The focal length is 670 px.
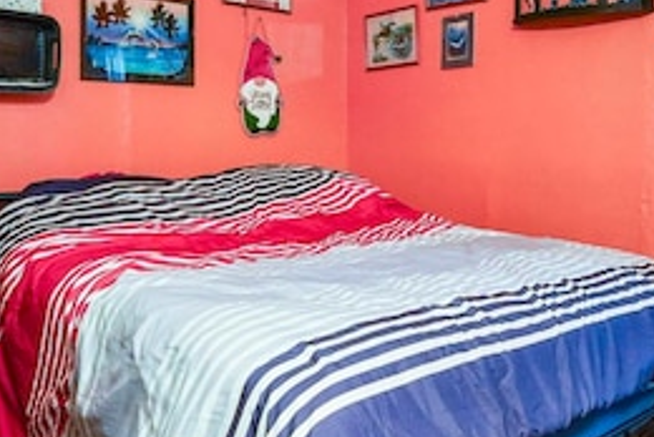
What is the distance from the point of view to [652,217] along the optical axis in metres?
2.47

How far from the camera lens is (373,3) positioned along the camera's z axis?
3482 mm

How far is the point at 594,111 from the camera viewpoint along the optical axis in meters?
2.60

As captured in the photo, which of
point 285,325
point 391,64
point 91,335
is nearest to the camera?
point 285,325

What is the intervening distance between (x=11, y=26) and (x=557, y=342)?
2368 mm

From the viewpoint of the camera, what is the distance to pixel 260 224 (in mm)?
2549

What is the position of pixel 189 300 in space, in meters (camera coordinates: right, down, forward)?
(-0.29, 0.16, 1.55)

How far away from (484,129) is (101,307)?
195cm

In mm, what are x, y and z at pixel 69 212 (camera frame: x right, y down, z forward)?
(-858, -44, 2427)

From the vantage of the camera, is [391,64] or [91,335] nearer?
[91,335]

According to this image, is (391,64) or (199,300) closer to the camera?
(199,300)

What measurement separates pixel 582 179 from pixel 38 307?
1992 mm

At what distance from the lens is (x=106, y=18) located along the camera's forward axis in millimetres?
2902

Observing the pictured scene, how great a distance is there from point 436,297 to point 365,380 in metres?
0.41

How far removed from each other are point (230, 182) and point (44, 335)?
3.77 feet

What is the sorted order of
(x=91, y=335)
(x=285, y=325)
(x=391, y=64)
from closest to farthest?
(x=285, y=325) < (x=91, y=335) < (x=391, y=64)

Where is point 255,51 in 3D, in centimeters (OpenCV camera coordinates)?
(-34, -85, 332)

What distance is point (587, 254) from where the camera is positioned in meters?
2.01

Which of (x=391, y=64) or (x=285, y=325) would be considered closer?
(x=285, y=325)

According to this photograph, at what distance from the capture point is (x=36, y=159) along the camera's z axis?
9.40 feet

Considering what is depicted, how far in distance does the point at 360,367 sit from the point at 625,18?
1.93m

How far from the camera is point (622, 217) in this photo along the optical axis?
8.42ft

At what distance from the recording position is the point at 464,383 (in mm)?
1314
